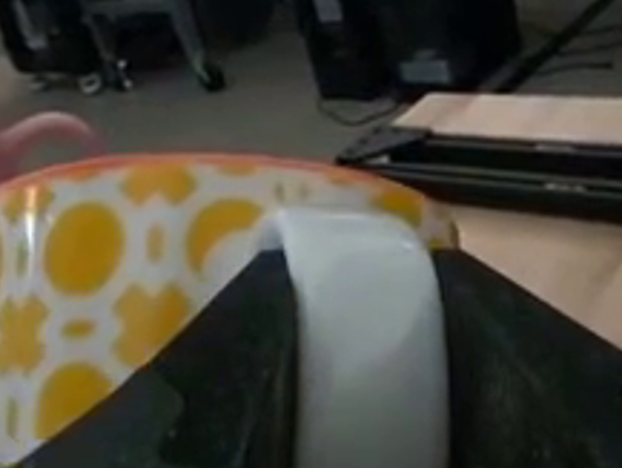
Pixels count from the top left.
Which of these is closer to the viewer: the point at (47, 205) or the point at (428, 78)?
point at (47, 205)

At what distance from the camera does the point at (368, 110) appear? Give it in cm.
298.7

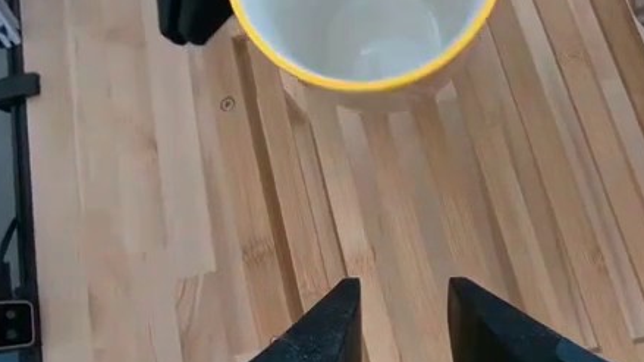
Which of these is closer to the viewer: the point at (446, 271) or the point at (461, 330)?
point at (461, 330)

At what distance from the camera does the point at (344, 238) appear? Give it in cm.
25.5

